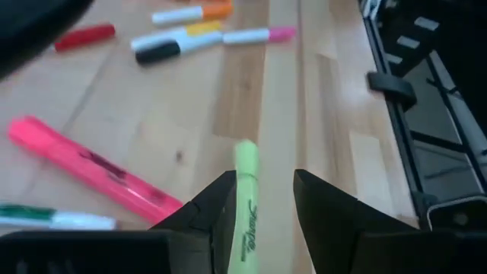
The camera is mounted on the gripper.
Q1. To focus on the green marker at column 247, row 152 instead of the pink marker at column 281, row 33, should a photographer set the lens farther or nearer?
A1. Nearer

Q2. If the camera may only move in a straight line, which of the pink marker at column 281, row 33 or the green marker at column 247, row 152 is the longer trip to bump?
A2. The pink marker

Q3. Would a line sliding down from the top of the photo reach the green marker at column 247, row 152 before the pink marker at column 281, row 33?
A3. No

